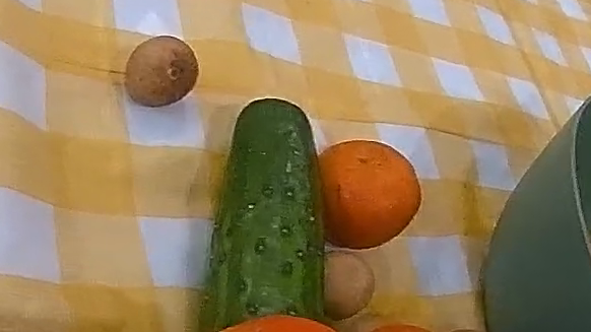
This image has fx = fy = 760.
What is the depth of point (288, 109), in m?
0.281
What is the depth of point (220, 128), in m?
0.297
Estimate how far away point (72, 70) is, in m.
0.274
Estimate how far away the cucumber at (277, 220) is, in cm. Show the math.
True size ≈ 3.7 cm
Endpoints: (212, 220), (323, 220)
Apparent size = 323 - 212 = 111 px
Distance from the camera = focal length × true size / apparent size = 760 × 3.7 / 111 = 25.3 cm
